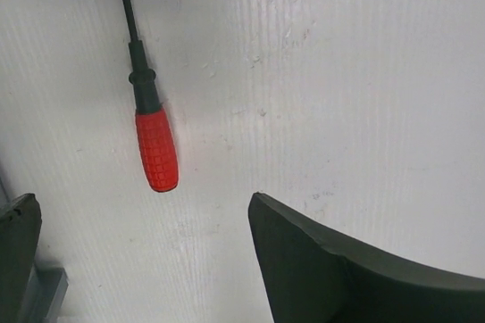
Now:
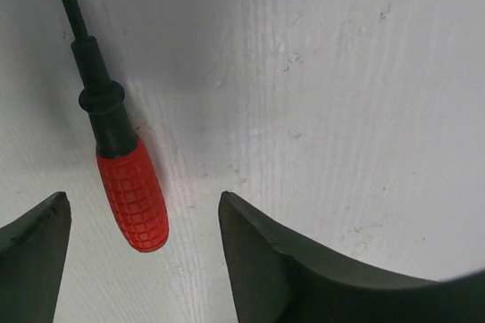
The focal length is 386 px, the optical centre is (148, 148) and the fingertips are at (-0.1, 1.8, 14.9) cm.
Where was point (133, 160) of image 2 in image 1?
[157, 117]
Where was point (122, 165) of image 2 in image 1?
[150, 119]
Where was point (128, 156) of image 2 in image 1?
[154, 114]
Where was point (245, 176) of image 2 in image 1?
[231, 144]
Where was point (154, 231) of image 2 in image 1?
[168, 173]
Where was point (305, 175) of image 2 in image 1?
[271, 145]
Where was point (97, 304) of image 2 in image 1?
[120, 262]
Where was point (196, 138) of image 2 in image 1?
[198, 113]
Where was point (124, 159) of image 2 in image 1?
[152, 115]
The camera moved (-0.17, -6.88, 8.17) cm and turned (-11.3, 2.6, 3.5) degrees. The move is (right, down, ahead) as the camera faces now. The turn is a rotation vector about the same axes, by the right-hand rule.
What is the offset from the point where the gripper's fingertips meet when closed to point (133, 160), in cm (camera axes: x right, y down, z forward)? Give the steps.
Same point in image 1: (157, 117)
Lens distortion: small
Without the rotation = (157, 117) rotated by (11.3, -2.6, -3.5) degrees = (135, 38)
Disparity in y = 38 − 160 = -122 px
Pixels from centre = 38 − 148 = -110 px
Depth = (focal length × move down − pixels from centre × move ahead) / disparity = (386 × (-6.88) − (-110) × 8.17) / (-122) = (-2655.68 − (-898.7)) / (-122) = -1756.98 / (-122) = 14.4 cm
Right of the camera = (x − centre x) × depth / focal length = (133 − 148) × 14.4 / 386 = -0.6 cm
Down from the camera = (y − centre y) × depth / focal length = (160 − 148) × 14.4 / 386 = 0.4 cm
From the fingertips = (right, down, depth) − fingertips = (-0.6, 0.4, 14.4) − (-0.1, 1.8, 14.9) = (-0.5, -1.4, -0.5) cm
Would the fingertips close on that exact spot? maybe
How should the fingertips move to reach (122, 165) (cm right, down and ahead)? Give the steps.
Same point in image 1: (150, 119)
Lens distortion: small
Without the rotation = (150, 119) rotated by (11.3, -2.6, -3.5) degrees = (128, 41)
Disparity in y = 41 − 165 = -124 px
Pixels from centre = 41 − 148 = -107 px
Depth = (focal length × move down − pixels from centre × move ahead) / disparity = (386 × (-6.88) − (-107) × 8.17) / (-124) = (-2655.68 − (-874.19)) / (-124) = -1781.49 / (-124) = 14.4 cm
Right of the camera = (x − centre x) × depth / focal length = (122 − 148) × 14.4 / 386 = -1.0 cm
Down from the camera = (y − centre y) × depth / focal length = (165 − 148) × 14.4 / 386 = 0.6 cm
From the fingertips = (right, down, depth) − fingertips = (-1.0, 0.6, 14.4) − (-0.1, 1.8, 14.9) = (-0.9, -1.2, -0.5) cm
Would the fingertips close on that exact spot? maybe
